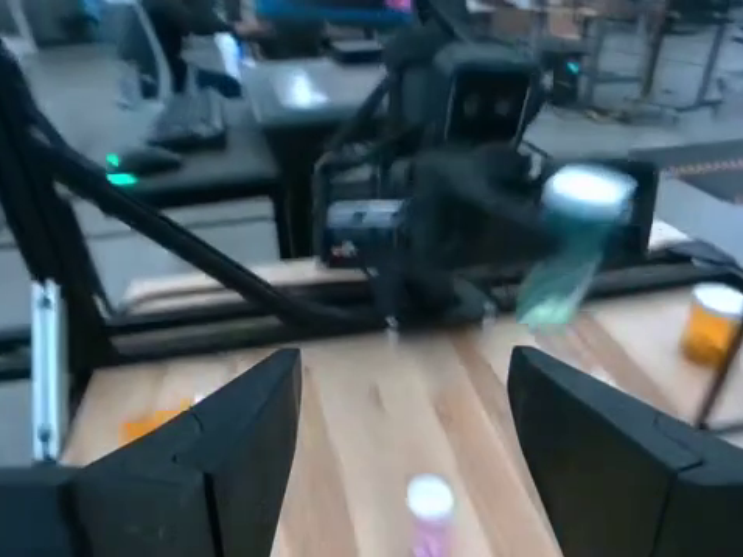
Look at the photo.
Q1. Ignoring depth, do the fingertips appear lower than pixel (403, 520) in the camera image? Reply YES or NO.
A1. NO

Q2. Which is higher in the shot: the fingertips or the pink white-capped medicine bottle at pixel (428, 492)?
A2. The fingertips

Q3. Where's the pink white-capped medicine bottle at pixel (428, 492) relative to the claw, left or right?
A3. Right!

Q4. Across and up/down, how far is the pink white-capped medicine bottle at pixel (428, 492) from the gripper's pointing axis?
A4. Right: 3.0 cm, then down: 17.1 cm

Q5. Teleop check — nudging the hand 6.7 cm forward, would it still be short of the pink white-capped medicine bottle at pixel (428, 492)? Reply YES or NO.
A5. YES

